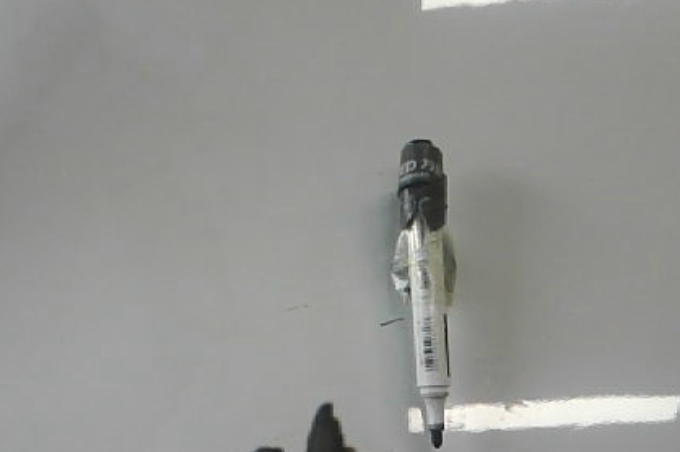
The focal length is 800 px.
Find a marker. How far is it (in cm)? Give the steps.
Position in the image: (430, 309)
Edge pixels: (423, 140), (423, 425)
Apparent span = 425 - 140 = 285 px
True span ~ 12.9 cm
Depth = focal length * true span / apparent span = 800 * 12.9 / 285 = 36.2 cm
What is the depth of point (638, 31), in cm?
39.2
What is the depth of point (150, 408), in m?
0.374
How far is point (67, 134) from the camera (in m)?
0.403
